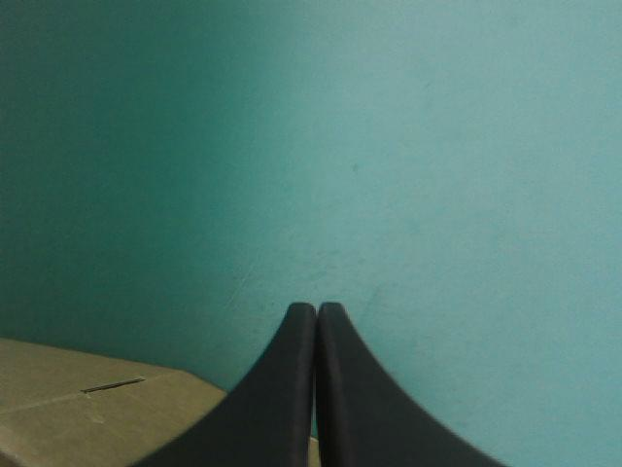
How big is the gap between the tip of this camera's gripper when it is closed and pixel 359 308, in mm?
200

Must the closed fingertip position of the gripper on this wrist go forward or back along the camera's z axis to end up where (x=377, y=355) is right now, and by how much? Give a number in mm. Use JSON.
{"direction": "forward", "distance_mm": 185}

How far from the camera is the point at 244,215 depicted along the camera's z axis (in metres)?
0.342

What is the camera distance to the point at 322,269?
327 mm

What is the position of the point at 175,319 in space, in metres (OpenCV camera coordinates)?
(-0.090, 0.073, 0.323)

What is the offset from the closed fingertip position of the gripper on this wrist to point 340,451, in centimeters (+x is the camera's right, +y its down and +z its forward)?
(0.3, -0.1, -5.9)

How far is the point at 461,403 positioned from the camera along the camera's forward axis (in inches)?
11.64

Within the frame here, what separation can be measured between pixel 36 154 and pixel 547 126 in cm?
38.0

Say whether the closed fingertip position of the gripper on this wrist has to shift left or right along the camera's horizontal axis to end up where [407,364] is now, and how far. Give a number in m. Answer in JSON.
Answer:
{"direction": "right", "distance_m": 0.060}

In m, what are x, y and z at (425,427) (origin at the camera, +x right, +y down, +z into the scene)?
(0.017, 0.031, 0.070)

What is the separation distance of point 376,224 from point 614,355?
0.166 metres

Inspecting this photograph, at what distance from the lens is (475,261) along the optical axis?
0.323 metres

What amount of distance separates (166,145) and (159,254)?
0.084 meters

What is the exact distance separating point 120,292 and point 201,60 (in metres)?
0.189

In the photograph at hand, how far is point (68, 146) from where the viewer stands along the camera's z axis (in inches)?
14.44

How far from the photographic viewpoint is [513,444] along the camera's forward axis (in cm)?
28.7

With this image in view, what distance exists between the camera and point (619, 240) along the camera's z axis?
321 mm

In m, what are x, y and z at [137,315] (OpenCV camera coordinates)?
(-0.116, 0.070, 0.325)

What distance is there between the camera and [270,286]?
1.068ft

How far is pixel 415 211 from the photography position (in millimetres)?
336

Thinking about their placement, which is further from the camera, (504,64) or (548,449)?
(504,64)

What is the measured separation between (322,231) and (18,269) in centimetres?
21.4

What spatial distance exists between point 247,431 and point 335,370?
0.079 feet
